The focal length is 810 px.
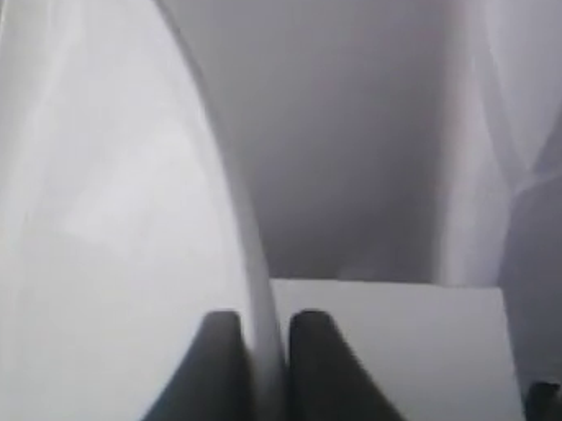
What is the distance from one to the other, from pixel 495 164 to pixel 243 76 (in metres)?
0.145

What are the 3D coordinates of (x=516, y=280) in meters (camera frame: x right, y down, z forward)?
(0.141, 0.042, 0.493)

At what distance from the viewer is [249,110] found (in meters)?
0.467

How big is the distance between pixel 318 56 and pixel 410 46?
0.161 feet

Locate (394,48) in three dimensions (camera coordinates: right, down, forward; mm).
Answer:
(60, -86, 425)

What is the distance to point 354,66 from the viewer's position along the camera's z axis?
43.7cm

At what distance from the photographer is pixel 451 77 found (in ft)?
1.426

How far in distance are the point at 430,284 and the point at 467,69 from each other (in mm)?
130

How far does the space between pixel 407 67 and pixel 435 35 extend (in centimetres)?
2.6

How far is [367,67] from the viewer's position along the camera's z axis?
438 millimetres

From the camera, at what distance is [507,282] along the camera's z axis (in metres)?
0.495

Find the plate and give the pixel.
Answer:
(87, 285)

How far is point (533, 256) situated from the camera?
47.4cm

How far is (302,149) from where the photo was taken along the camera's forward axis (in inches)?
19.36

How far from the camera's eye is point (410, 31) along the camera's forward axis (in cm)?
41.5
